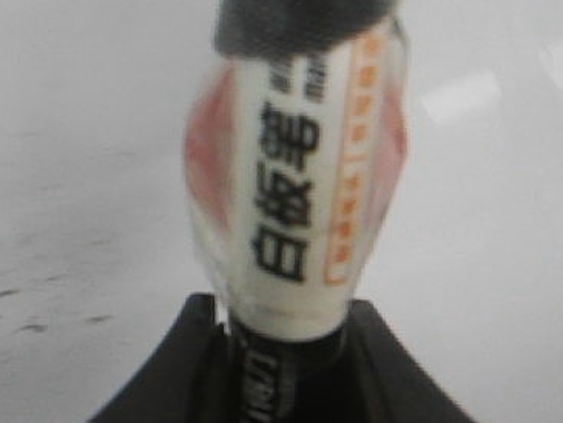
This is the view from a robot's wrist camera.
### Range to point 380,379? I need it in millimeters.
95 mm

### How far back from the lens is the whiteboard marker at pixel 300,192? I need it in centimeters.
8.4 cm

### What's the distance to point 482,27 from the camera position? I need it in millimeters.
201 mm

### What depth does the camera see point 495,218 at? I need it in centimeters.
25.0 cm

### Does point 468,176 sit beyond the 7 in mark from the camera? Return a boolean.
true

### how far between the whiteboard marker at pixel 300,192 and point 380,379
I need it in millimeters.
27 mm

